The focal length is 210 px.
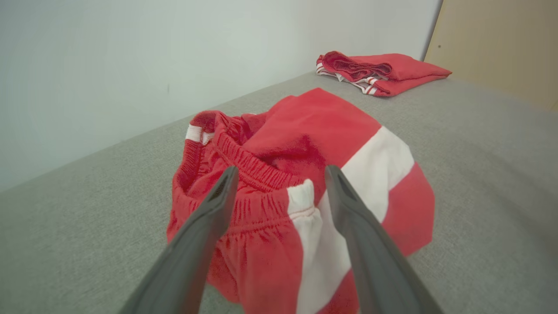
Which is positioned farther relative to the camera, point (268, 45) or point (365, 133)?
point (268, 45)

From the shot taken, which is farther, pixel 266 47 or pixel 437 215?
pixel 266 47

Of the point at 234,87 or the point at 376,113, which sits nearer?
the point at 376,113

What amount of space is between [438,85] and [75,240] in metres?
0.548

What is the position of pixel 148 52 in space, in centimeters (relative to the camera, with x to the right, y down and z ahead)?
(-24.4, -21.3, 38.4)

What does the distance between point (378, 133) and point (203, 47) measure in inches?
17.04

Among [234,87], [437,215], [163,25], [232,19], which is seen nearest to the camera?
[437,215]

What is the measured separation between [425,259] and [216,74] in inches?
19.81

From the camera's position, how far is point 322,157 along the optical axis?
0.136 metres

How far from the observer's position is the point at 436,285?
0.453 ft

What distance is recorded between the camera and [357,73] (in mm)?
372

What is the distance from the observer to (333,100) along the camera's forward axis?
0.577 ft

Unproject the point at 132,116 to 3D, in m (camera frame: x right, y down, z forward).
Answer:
(-0.295, -0.102, 0.418)

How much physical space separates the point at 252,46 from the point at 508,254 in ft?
1.828

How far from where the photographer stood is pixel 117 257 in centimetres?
14.1

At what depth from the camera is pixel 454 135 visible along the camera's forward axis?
26.4cm

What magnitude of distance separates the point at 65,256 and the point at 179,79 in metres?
0.394

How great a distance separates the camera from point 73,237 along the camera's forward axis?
152mm

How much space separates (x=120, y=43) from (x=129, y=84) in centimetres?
7.0

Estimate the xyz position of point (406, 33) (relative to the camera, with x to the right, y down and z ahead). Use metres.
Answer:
(0.539, -0.567, 0.870)

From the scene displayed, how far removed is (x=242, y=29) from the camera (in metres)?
0.471

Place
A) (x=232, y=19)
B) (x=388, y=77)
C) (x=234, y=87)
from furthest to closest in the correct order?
1. (x=234, y=87)
2. (x=232, y=19)
3. (x=388, y=77)

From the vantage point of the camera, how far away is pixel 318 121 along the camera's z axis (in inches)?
5.91
